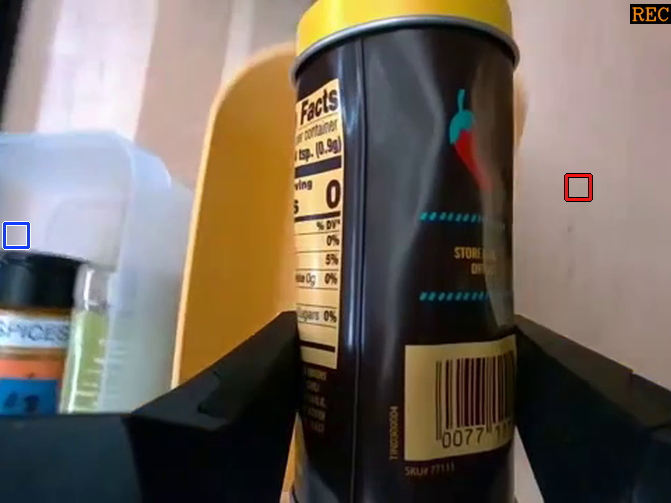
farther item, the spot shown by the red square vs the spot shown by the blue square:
the spot shown by the blue square
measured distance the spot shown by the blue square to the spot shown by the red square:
29.2 cm
